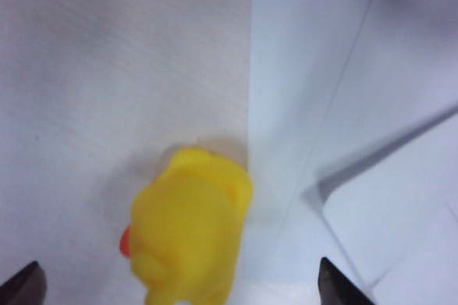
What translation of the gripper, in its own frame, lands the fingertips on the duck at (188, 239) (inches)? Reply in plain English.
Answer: The hand-frame displacement from the fingertips to the duck at (188, 239) is 0.0 inches right, 0.2 inches up and 0.2 inches forward.
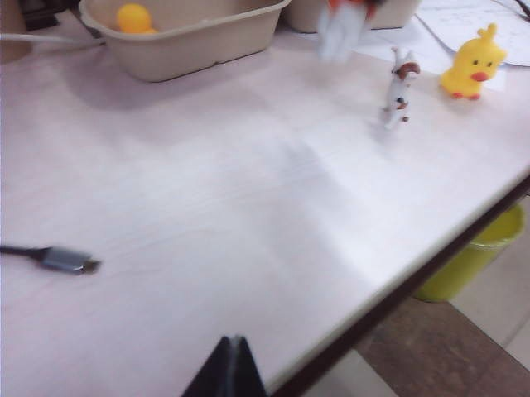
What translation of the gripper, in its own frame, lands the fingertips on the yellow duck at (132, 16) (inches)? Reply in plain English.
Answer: The hand-frame displacement from the fingertips to the yellow duck at (132, 16) is 4.5 inches left, 2.3 inches up and 11.7 inches forward.
